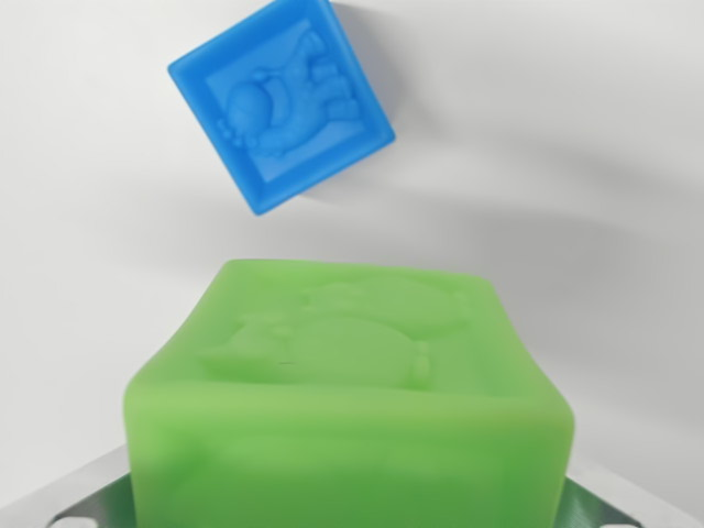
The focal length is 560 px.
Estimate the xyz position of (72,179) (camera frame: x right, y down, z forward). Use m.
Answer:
(-0.121, -0.036, 0.235)

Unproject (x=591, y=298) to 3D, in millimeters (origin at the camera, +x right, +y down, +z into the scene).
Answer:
(102, 14, 247)

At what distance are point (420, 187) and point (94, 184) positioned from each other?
137 mm

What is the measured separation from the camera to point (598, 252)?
0.792 feet

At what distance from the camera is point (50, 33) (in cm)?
21.9

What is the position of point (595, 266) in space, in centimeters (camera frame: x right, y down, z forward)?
(10.2, 0.0, 24.3)

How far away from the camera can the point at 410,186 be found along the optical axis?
23.5 centimetres

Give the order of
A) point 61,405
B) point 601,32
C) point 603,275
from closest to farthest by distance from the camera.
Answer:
point 601,32 → point 603,275 → point 61,405

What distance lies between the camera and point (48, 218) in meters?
0.240

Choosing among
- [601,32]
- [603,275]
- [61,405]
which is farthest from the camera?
[61,405]

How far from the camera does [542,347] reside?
25.4 centimetres

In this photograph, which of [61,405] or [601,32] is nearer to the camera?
[601,32]

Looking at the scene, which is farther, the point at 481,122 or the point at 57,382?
the point at 57,382

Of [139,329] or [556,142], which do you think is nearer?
[556,142]

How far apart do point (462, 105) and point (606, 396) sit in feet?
0.491

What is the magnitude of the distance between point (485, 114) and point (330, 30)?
0.081 metres

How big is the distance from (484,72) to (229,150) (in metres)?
0.107

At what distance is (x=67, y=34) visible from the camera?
0.720 feet

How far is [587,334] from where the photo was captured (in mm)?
252

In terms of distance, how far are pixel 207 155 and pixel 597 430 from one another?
21.8 cm

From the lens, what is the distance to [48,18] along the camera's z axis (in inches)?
8.58

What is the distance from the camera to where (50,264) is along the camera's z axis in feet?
0.806

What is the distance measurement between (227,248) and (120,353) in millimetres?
72
